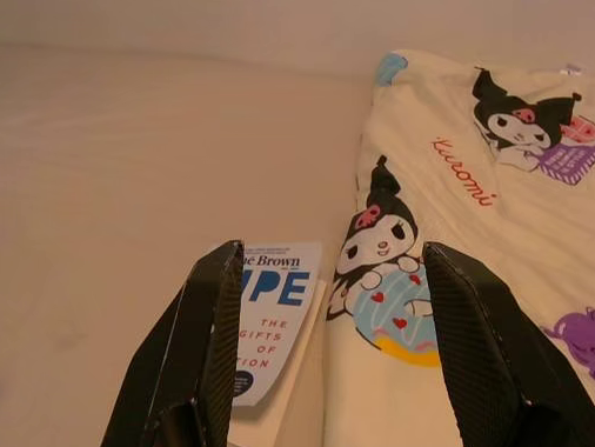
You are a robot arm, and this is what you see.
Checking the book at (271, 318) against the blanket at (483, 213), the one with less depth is the book.
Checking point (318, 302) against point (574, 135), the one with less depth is point (318, 302).
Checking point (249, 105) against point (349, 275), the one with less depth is point (349, 275).
